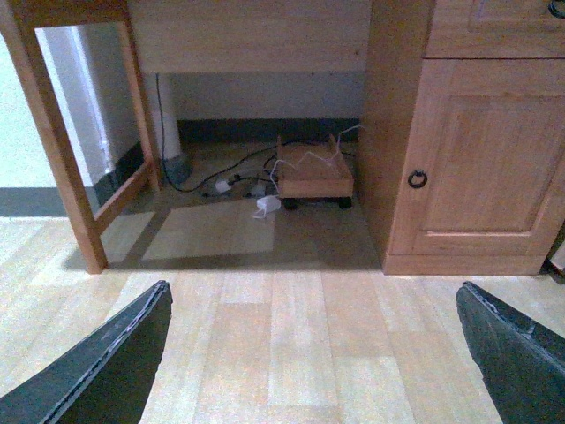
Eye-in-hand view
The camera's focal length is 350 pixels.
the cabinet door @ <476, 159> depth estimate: 761 mm
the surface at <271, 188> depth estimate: 1368 mm
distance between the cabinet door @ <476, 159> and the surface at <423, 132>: 140 mm
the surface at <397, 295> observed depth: 865 mm
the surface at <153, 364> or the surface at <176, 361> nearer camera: the surface at <153, 364>
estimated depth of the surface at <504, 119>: 716 mm
